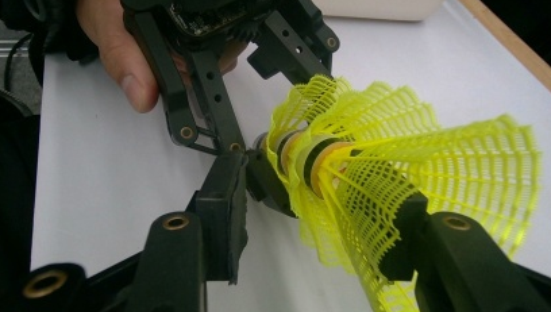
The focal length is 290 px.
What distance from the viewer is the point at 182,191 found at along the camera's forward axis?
0.599 feet

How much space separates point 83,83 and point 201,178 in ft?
0.373

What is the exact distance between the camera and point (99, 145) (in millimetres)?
185

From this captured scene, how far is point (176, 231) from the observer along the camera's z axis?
0.062 m

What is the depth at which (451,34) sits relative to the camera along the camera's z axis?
364 millimetres

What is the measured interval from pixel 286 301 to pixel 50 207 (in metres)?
0.141

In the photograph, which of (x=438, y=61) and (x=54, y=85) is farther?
(x=438, y=61)

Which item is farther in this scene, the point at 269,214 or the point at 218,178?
the point at 269,214

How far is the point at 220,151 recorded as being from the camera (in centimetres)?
13.1

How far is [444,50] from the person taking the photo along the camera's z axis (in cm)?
34.0

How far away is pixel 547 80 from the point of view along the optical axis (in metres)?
0.383

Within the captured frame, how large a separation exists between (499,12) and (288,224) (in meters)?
1.480

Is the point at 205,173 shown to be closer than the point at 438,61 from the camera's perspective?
Yes

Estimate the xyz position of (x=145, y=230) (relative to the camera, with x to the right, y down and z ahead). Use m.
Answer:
(-0.074, 0.042, 0.166)

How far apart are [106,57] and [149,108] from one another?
0.097 feet

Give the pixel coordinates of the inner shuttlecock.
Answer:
(426,168)

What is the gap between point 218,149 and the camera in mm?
132

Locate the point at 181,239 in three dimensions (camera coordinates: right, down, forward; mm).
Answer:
(-19, 17, 60)
